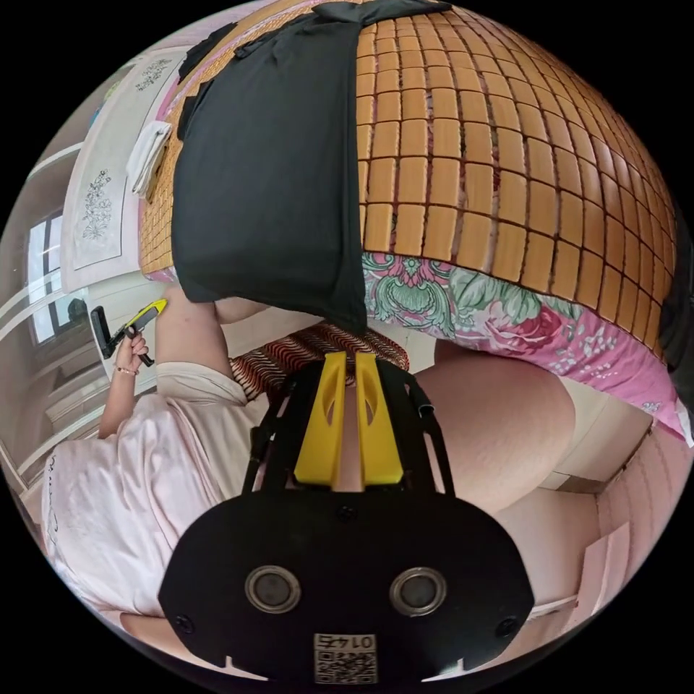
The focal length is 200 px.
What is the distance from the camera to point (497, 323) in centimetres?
13.4

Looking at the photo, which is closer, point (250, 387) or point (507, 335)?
point (507, 335)

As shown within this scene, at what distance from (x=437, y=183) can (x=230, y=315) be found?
626 mm

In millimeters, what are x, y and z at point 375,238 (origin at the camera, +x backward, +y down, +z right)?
(-146, -92, 23)

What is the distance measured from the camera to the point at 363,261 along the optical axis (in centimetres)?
16.4

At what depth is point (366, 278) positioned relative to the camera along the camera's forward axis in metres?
0.171

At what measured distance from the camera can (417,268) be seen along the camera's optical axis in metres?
0.144

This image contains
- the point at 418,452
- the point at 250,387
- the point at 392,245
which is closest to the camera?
the point at 418,452

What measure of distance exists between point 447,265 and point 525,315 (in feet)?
0.231

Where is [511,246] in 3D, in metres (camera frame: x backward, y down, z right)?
(-0.099, -0.073, 0.112)

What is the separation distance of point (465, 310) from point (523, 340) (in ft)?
0.188

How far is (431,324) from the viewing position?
0.175m

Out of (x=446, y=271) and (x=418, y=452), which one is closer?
(x=418, y=452)

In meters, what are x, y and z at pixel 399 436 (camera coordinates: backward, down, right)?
(-0.069, 0.030, 0.019)

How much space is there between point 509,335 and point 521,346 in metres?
0.017

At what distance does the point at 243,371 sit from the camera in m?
0.414

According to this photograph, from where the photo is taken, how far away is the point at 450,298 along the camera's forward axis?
0.142 meters

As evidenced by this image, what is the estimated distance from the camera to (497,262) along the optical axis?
0.357ft

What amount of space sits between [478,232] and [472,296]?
47mm

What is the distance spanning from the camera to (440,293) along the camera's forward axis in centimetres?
14.4

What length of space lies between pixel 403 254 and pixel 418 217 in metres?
0.030

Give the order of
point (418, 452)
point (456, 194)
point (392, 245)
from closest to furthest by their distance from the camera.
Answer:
point (418, 452)
point (456, 194)
point (392, 245)
